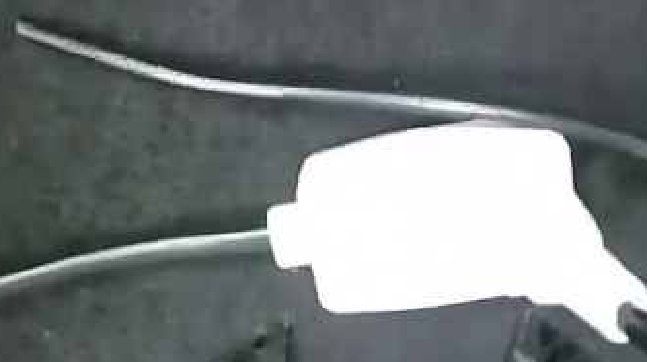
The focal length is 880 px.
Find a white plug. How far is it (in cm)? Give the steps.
Position in the image: (464, 211)
Edge pixels: (453, 303), (472, 123)
Span in pixels = √((472 - 453)² + (303 - 123)²) = 181 px
Real span ≈ 3.4 cm
Distance = focal length × real span / span in pixels = 880 × 3.4 / 181 = 16.5 cm
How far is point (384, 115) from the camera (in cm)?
17.1
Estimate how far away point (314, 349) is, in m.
0.19
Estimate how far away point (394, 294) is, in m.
0.16
